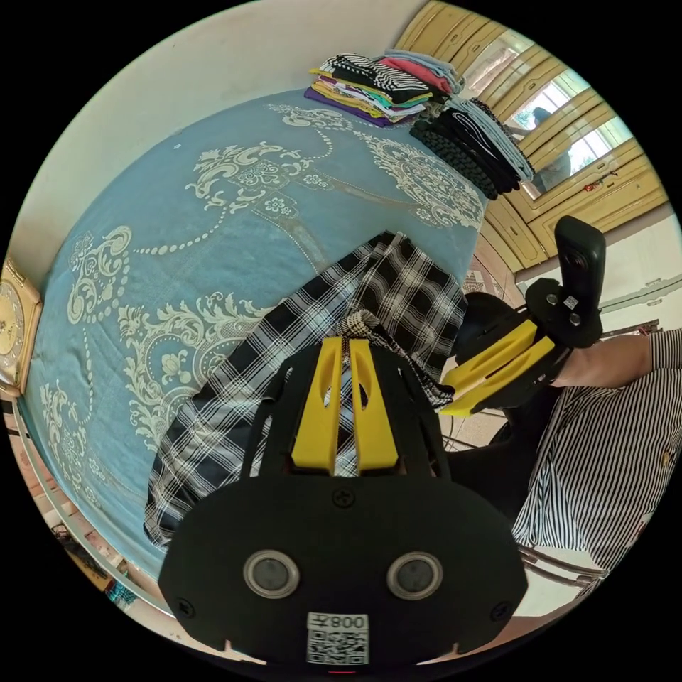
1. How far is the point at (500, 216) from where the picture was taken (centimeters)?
approx. 122.6 cm
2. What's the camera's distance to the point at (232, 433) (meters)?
approx. 0.262 m
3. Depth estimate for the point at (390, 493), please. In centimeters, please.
approx. 4.8 cm
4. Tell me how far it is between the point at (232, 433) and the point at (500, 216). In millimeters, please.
approx. 2257 mm
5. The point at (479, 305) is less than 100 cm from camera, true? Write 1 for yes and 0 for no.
1
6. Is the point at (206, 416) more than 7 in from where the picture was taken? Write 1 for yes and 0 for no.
1
